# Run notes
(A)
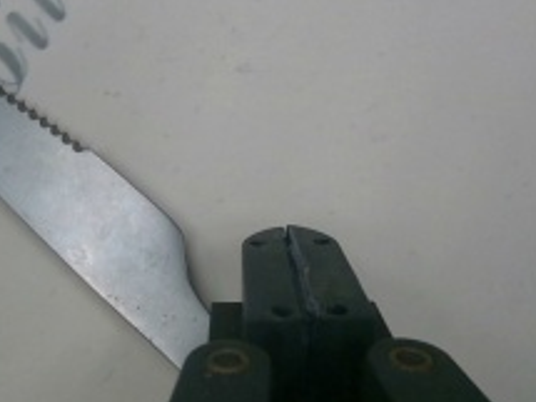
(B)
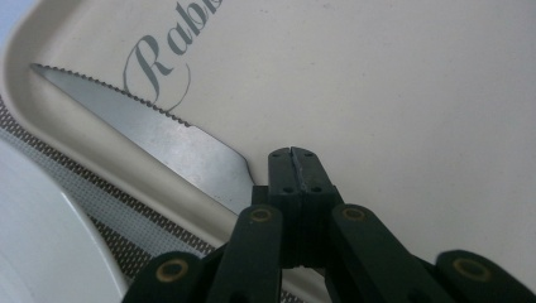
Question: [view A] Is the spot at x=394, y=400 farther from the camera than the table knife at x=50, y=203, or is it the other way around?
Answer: I think the table knife at x=50, y=203.

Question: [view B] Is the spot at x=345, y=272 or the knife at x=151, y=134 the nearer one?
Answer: The spot at x=345, y=272, it seems.

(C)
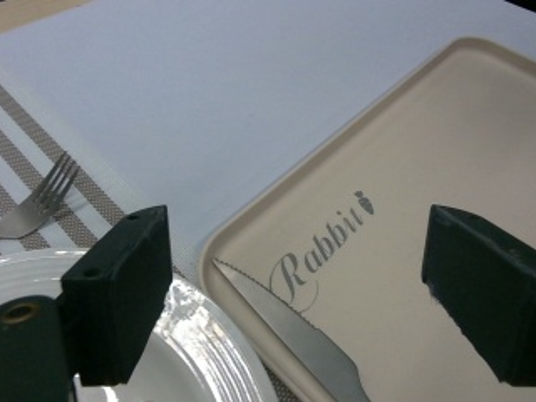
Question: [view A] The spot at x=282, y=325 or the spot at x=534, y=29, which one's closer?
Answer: The closer one is the spot at x=282, y=325.

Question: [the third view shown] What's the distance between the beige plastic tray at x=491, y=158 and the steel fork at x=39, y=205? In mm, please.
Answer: It comes to 332 mm.

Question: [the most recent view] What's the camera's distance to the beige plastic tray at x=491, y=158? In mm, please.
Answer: It's roughly 288 mm from the lens.

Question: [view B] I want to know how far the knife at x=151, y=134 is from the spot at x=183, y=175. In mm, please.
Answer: Estimated: 22 mm.

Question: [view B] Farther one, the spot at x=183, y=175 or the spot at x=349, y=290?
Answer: That's the spot at x=183, y=175.

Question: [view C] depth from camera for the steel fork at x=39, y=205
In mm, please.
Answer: About 233 mm.

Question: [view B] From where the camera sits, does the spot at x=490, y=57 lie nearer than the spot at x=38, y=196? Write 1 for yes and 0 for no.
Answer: 0

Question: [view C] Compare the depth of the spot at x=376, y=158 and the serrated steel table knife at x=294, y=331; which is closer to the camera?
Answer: Pretty sure it's the serrated steel table knife at x=294, y=331.

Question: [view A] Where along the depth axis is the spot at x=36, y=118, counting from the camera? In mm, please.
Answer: 118 mm, roughly.

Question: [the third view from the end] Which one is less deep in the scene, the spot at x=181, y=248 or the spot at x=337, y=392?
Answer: The closer one is the spot at x=337, y=392.

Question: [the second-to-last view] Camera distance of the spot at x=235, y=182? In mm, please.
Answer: I'd say 112 mm.

